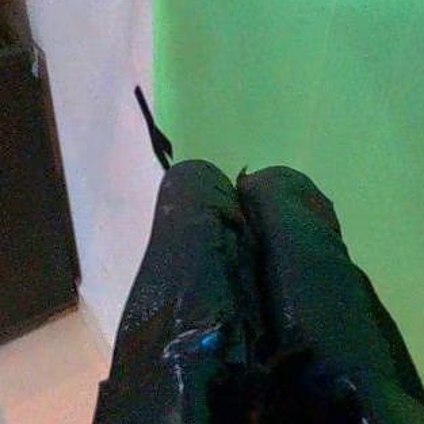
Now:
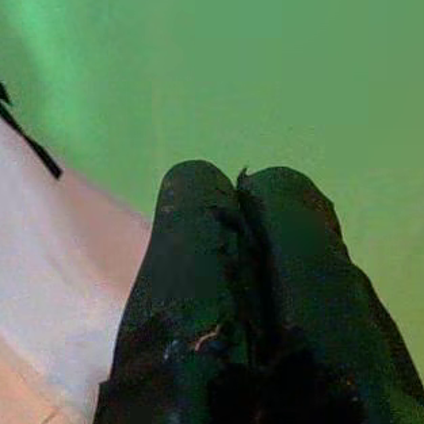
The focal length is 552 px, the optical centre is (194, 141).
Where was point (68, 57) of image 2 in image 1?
[227, 138]
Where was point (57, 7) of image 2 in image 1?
[228, 99]
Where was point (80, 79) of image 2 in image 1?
[233, 158]
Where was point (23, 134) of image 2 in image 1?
hidden
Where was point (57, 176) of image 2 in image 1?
hidden
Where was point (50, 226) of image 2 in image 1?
hidden
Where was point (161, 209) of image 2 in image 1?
on the gripper
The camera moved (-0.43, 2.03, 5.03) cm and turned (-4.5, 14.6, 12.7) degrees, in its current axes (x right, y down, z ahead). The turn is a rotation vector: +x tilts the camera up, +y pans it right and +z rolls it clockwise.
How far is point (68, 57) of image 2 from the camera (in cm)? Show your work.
Match in image 1: (227, 138)
Lens distortion: small
Corrected for the turn = (227, 138) rotated by (4.5, -14.6, -12.7) degrees = (79, 103)
Disparity in y = 103 − 57 = 46 px
Pixels from centre = 103 − 141 = -38 px
Depth = (focal length × move down − pixels from centre × move ahead) / disparity = (552 × 2.03 − (-38) × 5.03) / 46 = (1120.56 − (-191.14)) / 46 = 1311.7 / 46 = 28.5 cm
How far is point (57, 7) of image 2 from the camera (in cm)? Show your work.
Match in image 1: (228, 99)
Lens distortion: small
Corrected for the turn = (228, 99) rotated by (4.5, -14.6, -12.7) degrees = (71, 63)
Disparity in y = 63 − 7 = 56 px
Pixels from centre = 63 − 141 = -78 px
Depth = (focal length × move down − pixels from centre × move ahead) / disparity = (552 × 2.03 − (-78) × 5.03) / 56 = (1120.56 − (-392.34)) / 56 = 1512.9 / 56 = 27.0 cm
